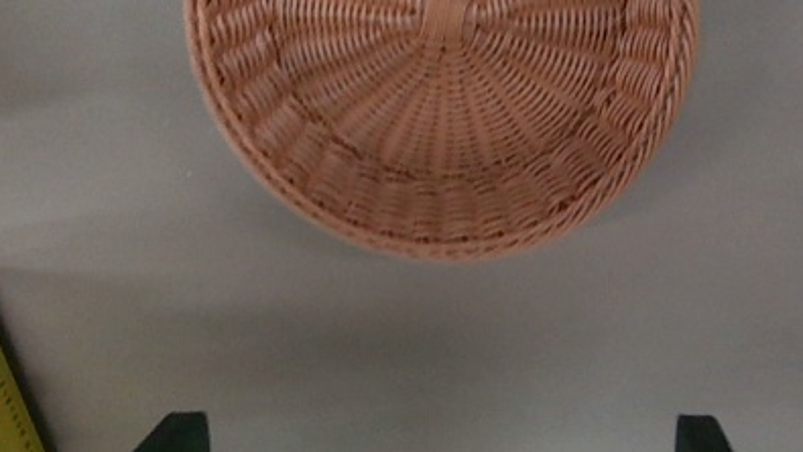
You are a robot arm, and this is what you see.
If I'm looking through this camera, how far away is the basket at pixel (444, 3), in cm? A rough figure will do.
Answer: roughly 48 cm
how far up or down should you move the gripper, in its own frame, to line up on the basket at pixel (444, 3), in cm? A rough figure will do.
Answer: up 10 cm
